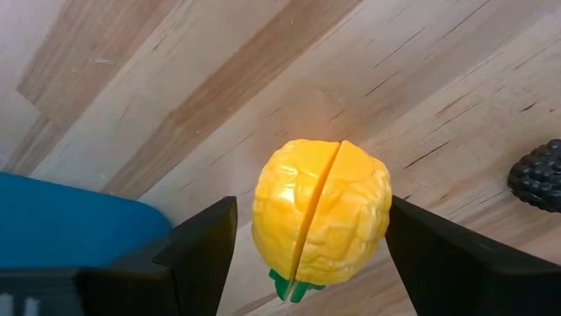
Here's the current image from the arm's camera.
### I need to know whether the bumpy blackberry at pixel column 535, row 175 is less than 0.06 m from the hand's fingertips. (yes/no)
no

